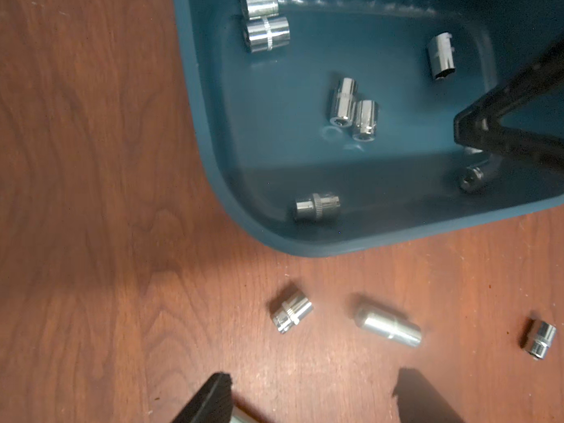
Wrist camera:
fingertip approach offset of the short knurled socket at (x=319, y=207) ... 9.5 centimeters.
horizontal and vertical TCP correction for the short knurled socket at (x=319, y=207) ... 0.0 centimeters right; 1.7 centimeters up.
